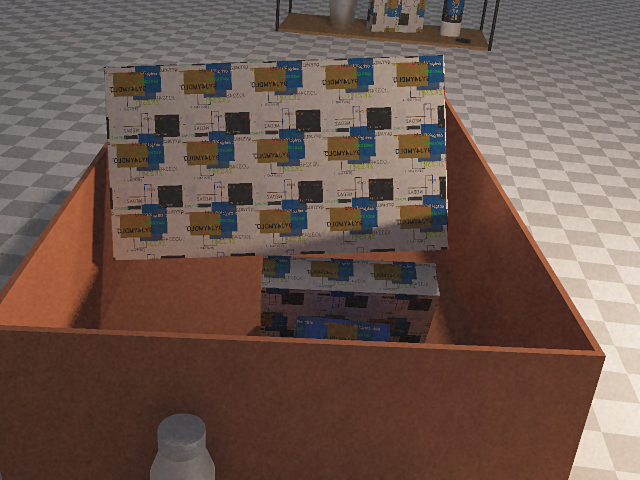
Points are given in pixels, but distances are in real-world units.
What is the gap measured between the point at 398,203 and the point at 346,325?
0.415 ft

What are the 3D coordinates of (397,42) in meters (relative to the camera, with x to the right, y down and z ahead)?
(0.223, -0.569, 2.084)

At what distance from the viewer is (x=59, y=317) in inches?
23.72

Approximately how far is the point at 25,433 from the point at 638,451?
0.51 meters

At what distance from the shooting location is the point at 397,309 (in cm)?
69.5

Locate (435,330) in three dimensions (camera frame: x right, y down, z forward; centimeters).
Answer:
(12.4, 9.7, 77.9)

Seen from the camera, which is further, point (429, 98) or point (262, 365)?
point (429, 98)

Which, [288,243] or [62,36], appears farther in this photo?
[62,36]

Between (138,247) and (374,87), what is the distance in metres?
0.27

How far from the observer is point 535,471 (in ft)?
1.69

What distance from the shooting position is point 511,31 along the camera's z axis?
2.35 m

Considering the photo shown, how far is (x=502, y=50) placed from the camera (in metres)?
2.08

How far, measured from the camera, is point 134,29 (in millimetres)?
2001

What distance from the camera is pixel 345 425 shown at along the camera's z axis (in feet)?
1.61

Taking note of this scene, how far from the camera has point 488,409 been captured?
0.49 meters

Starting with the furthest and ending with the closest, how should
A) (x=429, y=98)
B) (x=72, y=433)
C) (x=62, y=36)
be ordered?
1. (x=62, y=36)
2. (x=429, y=98)
3. (x=72, y=433)

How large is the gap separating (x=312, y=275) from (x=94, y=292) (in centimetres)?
21.7
